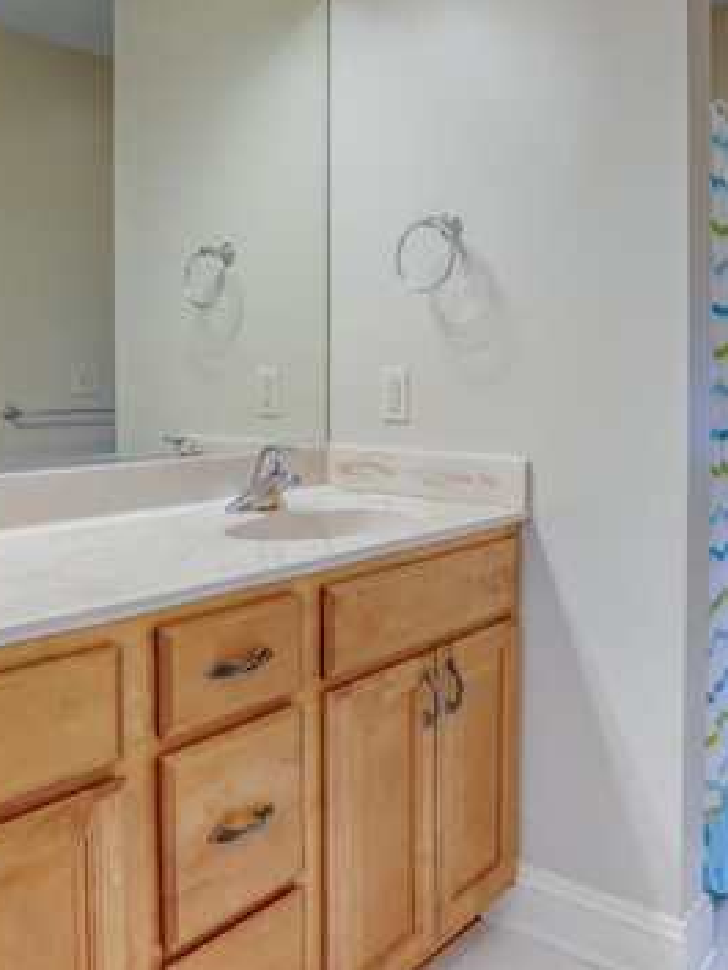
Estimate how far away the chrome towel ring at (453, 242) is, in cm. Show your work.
Edges: (428, 215), (428, 293)
Physical size: about 17.3 cm
Size in pixels = 293 - 215 = 78 px
Focal length: about 870 px
Distance from the camera = focal length * physical size / size in pixels = 870 * 17.3 / 78 = 193.0 cm
